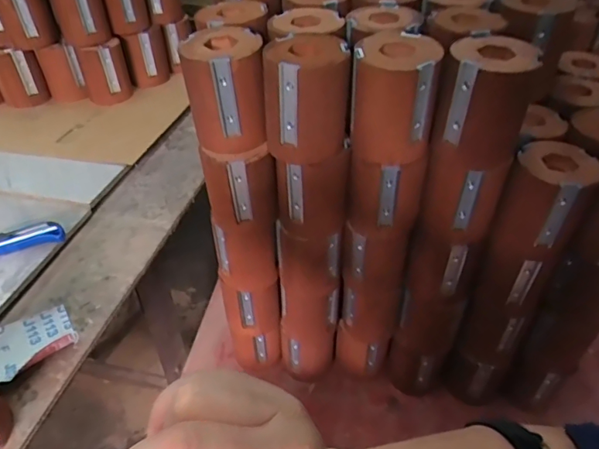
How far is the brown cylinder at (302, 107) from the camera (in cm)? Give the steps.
Edge pixels: (305, 33), (305, 164)
Actual span ≈ 12.6 cm
Span in pixels = 164 − 33 = 131 px
Focal length ≈ 480 px
Distance from the camera = focal length × actual span / span in pixels = 480 × 12.6 / 131 = 46.2 cm
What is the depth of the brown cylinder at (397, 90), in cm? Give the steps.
Edge pixels: (403, 32), (380, 164)
Actual span ≈ 12.9 cm
Span in pixels = √((403 − 380)² + (164 − 32)²) = 134 px
Distance from the camera = focal length × actual span / span in pixels = 480 × 12.9 / 134 = 46.2 cm
